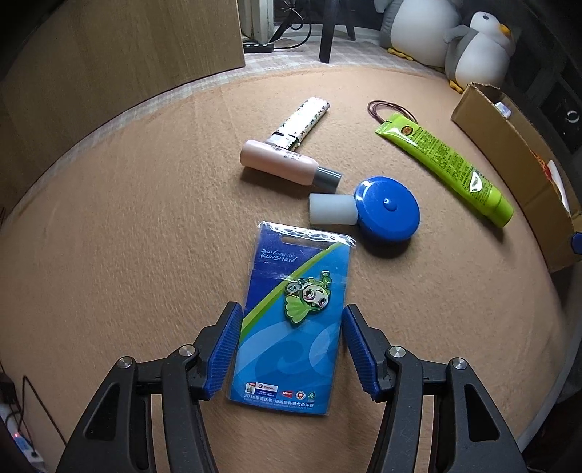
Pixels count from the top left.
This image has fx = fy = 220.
Estimate depth: pixel 471,254.
Approx. 14.1cm.
Which one is closer up, the blue pin card located at 291,328 or the green tube located at 447,164?
The blue pin card.
What distance separates pixel 391,98 from the camera?
Approx. 20.6cm.
I need to know: is pixel 146,176 nearer the camera than pixel 466,308 is? True or false?
False.
Would the tan felt table located at 109,255 be more than 7cm from the camera in this shot? True or false?
True.
Distance between pixel 146,176 and the green tube located at 447,164 please
Approx. 27.0cm.
Estimate depth: pixel 402,273.
Approx. 13.5cm.
